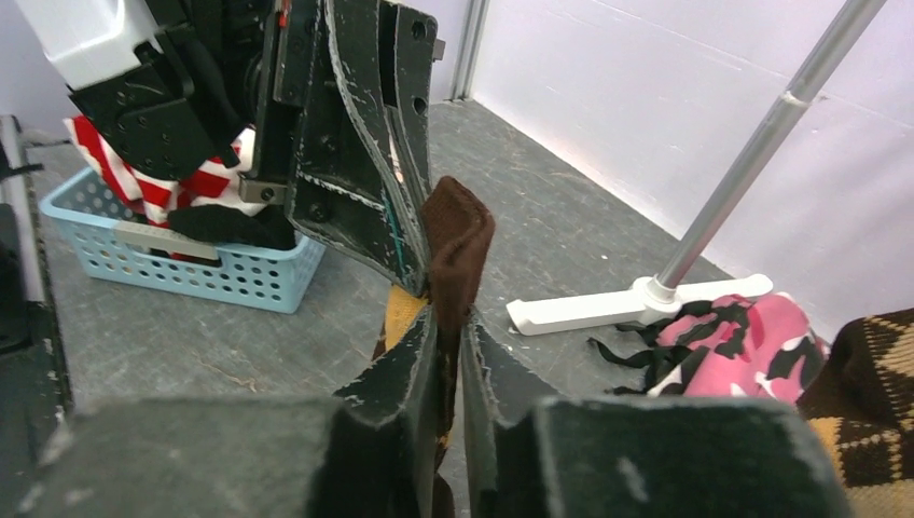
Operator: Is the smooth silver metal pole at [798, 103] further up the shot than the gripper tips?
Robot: yes
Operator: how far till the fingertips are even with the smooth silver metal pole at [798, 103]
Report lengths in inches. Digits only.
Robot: 9.7
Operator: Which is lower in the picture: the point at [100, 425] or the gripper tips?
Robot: the point at [100, 425]
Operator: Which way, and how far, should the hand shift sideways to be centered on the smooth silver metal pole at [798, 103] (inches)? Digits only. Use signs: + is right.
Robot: 10.8
